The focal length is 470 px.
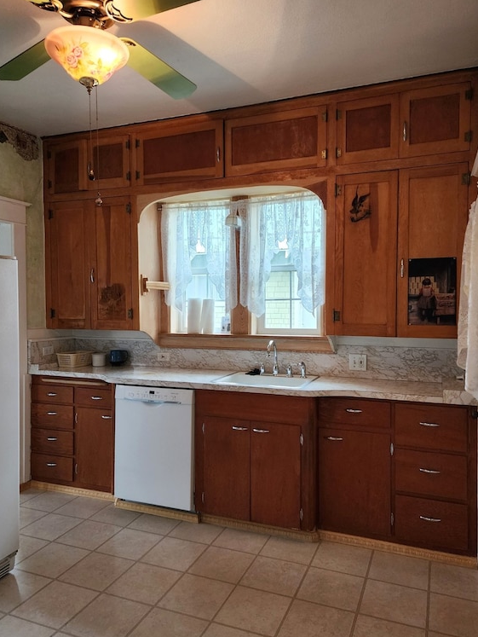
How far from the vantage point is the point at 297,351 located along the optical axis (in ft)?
11.2

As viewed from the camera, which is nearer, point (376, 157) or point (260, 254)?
point (376, 157)

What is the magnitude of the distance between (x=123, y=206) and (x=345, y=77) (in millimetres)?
1808

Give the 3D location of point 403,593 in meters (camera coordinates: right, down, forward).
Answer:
(0.81, 1.35, 2.31)

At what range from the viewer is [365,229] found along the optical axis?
2934mm

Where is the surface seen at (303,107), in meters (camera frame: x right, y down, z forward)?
(0.42, -1.35, 3.05)

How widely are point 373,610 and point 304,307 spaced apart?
1880 mm

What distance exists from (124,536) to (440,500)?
6.14 ft

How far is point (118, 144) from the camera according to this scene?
3.60 metres

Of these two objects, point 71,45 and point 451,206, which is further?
point 451,206

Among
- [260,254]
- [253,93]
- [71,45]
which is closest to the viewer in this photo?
[71,45]

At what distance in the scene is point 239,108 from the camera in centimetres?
321

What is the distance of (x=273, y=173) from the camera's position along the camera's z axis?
10.3 feet

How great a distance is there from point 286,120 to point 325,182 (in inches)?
19.3

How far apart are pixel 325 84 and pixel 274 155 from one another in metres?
0.52

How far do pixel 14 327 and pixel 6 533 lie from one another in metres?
1.06

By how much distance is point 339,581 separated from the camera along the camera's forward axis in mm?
2413

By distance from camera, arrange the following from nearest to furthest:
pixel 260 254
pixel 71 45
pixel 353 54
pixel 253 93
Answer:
pixel 71 45, pixel 353 54, pixel 253 93, pixel 260 254

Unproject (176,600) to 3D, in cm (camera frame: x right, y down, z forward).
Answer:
(-30, 135, 226)

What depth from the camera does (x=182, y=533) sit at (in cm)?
296

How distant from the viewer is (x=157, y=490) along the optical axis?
10.3ft

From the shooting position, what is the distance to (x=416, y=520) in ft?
8.69

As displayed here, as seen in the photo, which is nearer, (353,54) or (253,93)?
(353,54)
